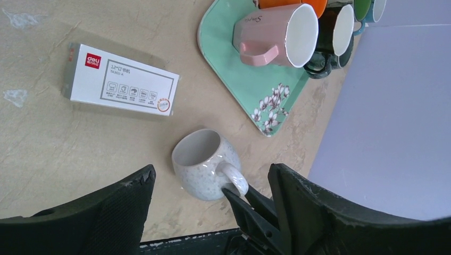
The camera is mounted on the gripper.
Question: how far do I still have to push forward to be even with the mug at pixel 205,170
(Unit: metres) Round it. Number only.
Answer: 0.08

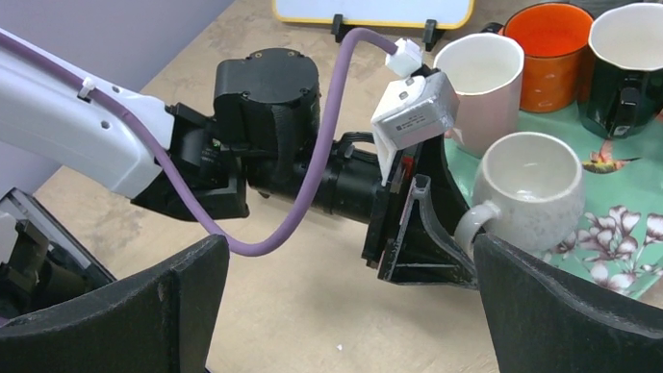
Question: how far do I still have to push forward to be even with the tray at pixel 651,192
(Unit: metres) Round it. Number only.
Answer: 0.17

